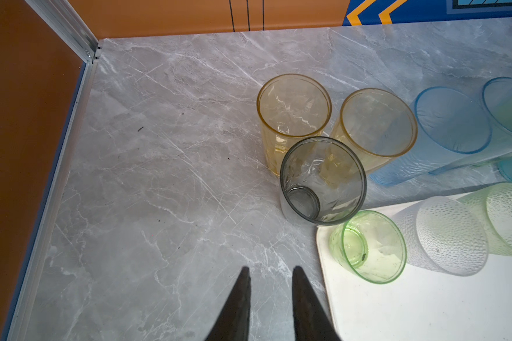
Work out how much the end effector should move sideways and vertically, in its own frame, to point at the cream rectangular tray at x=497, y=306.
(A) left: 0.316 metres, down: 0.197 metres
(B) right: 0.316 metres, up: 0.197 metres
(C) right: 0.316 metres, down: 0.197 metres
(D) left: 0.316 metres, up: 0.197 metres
C
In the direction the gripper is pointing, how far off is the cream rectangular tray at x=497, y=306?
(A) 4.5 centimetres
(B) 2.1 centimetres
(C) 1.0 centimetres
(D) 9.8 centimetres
D
